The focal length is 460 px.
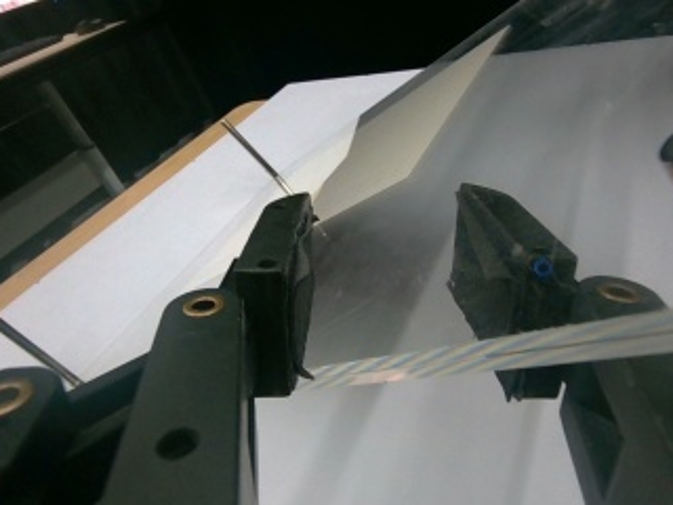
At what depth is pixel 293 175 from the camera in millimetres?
415

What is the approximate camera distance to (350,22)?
107.3 cm

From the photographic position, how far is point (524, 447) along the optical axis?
0.561ft

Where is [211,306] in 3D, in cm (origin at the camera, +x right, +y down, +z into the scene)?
(-2.2, 0.9, 8.2)

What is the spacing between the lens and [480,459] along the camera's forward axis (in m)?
0.173

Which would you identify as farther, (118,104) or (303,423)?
(118,104)

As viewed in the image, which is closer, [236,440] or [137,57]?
[236,440]

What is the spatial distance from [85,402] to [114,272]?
337mm

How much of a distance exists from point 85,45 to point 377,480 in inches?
54.01

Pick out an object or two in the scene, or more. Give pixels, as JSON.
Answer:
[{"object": "card", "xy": [409, 135]}]

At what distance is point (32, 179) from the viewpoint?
5.727ft

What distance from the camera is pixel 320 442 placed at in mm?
201

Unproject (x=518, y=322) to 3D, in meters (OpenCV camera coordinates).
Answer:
(0.032, 0.012, 0.078)

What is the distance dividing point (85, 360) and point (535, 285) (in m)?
0.301

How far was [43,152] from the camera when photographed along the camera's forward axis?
5.776 ft

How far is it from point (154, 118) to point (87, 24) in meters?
1.001

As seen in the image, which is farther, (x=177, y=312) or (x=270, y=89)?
(x=270, y=89)

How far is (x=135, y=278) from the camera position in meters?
0.357
